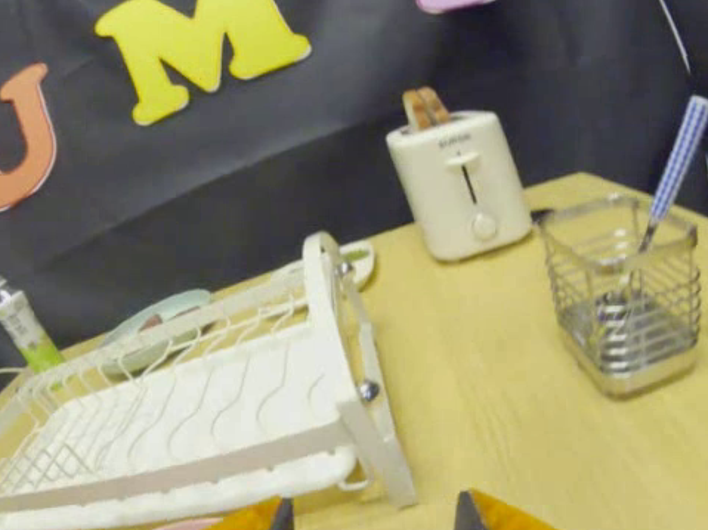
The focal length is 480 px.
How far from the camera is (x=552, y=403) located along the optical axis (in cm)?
27.0

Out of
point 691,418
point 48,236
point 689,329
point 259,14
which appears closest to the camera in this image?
point 691,418

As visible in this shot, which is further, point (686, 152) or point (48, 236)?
point (48, 236)

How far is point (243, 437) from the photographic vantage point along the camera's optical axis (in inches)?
13.04

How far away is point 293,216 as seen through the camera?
32.21 inches

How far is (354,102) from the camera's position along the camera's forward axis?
0.765 m

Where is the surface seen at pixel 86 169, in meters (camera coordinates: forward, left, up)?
(0.778, 0.501, 0.220)

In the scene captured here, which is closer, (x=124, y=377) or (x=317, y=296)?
(x=317, y=296)

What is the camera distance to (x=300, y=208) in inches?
32.06

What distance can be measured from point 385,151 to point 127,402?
592 mm

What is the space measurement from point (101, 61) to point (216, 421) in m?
0.781

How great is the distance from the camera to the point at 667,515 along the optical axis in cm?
15.3

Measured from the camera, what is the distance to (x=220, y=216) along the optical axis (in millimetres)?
815

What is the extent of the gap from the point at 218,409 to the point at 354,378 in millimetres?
225

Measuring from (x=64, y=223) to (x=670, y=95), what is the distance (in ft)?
4.013

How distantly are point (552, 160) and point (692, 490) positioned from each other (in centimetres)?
74.8

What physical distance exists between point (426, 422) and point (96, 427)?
0.353 m

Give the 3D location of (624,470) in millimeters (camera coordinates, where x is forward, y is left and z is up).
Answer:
(194, -140, -118)

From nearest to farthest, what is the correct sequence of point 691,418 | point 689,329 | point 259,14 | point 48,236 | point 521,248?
point 691,418, point 689,329, point 521,248, point 259,14, point 48,236

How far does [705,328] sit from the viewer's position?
27.3 cm

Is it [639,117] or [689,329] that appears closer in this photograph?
[689,329]

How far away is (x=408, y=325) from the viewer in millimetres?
449

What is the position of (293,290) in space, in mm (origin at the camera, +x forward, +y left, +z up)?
(449, 57, -27)
